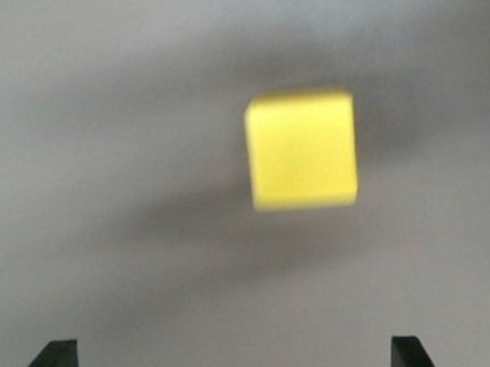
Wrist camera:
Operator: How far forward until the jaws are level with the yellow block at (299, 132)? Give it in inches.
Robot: 3.7 inches.
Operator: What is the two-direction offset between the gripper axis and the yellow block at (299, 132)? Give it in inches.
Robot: 1.0 inches to the right and 2.3 inches up.
